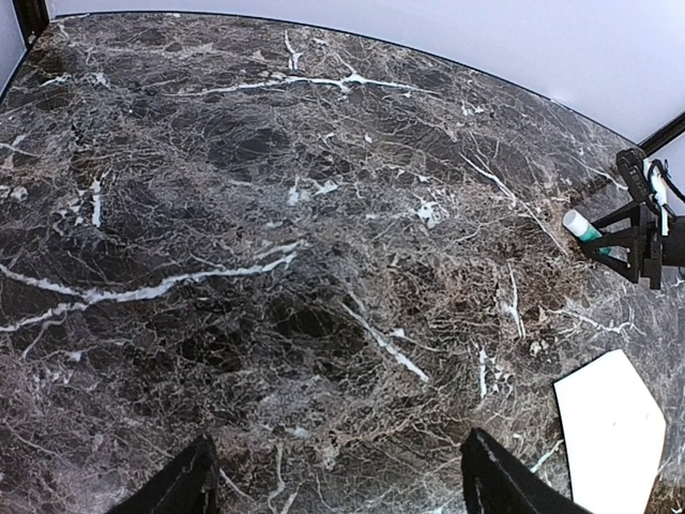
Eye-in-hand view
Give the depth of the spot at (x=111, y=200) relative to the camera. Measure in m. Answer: 0.228
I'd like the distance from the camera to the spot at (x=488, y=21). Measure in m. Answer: 0.393
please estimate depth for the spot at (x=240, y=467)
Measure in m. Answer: 0.193
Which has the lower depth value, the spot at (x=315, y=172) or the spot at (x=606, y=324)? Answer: spot at (x=315, y=172)
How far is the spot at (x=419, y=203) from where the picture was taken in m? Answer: 0.310
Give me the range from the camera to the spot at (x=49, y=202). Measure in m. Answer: 0.211
